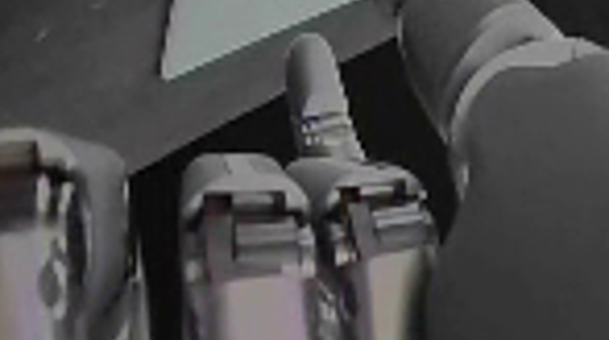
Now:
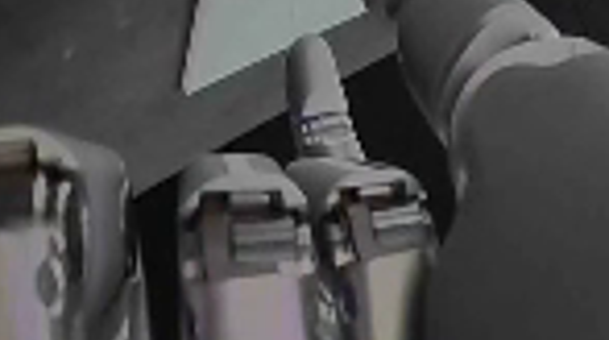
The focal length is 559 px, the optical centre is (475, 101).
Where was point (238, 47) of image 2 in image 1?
[219, 33]
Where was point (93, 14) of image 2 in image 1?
out of view
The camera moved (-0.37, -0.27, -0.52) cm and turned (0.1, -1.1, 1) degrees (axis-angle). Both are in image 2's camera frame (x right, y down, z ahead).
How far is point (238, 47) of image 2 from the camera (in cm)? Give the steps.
Same point in image 1: (219, 33)
Lens distortion: too large to triangulate
Estimated depth ≈ 29.1 cm
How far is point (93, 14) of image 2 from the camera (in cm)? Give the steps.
Same point in image 1: out of view, so can't triangulate
Estimated depth ≈ 19.4 cm
